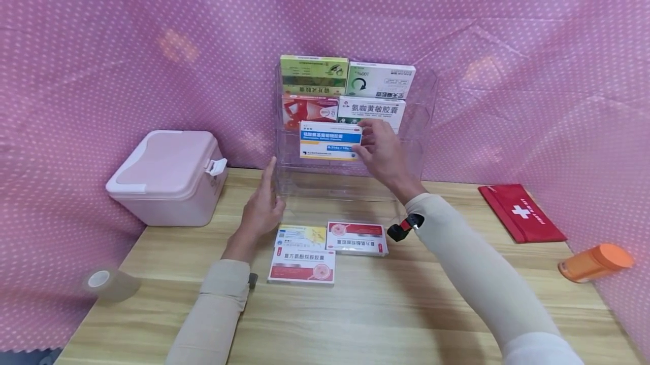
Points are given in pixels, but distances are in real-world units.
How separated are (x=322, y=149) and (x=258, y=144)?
217 mm

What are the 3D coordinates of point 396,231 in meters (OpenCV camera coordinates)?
(0.118, 0.094, 0.427)

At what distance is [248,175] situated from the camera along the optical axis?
2.319ft

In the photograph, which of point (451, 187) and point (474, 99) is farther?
point (451, 187)

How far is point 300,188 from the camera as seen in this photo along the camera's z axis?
2.110ft

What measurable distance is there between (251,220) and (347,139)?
257 mm

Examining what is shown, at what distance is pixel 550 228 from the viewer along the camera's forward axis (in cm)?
61.5

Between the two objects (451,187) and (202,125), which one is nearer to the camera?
(202,125)

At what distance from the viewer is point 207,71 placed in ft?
1.603

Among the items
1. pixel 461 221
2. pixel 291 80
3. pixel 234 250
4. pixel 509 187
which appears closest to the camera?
pixel 461 221

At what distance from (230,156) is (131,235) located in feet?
1.030

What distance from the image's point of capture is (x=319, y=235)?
1.821 feet

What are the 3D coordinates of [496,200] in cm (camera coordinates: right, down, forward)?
(46.0, 5.5, 67.4)

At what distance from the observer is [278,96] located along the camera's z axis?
18.88 inches

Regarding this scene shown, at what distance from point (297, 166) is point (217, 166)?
220 mm

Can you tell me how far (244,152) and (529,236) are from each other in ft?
2.514

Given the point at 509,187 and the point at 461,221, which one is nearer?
the point at 461,221

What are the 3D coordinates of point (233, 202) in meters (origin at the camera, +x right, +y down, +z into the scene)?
(-0.247, 0.055, 0.628)

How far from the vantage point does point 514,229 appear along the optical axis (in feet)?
1.989

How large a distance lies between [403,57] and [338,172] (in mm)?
358

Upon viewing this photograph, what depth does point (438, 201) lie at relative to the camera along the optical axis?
38.1 cm

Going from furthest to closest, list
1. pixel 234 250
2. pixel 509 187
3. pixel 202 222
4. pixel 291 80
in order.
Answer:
pixel 509 187 → pixel 202 222 → pixel 291 80 → pixel 234 250

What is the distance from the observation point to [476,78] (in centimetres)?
49.8
